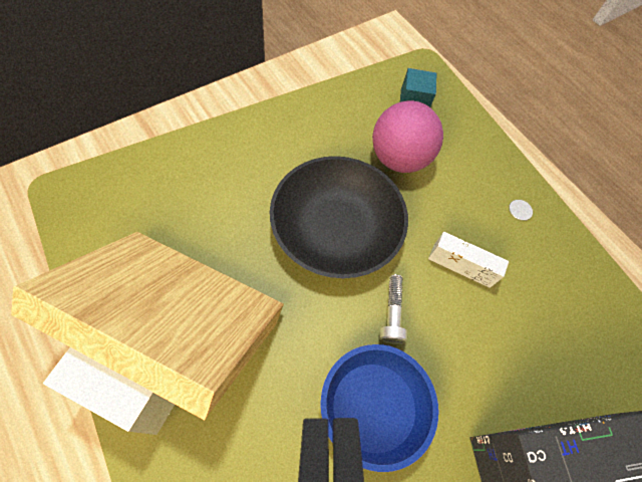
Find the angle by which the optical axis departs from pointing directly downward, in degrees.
26°
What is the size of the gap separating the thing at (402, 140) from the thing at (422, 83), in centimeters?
3 cm
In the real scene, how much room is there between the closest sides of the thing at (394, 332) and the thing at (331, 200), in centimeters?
1 cm
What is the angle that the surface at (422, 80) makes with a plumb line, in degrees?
90°
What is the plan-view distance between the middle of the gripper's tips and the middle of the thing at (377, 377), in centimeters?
5 cm
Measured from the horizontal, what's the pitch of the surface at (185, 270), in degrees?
41°
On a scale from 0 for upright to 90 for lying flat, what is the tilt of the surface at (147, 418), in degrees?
0°
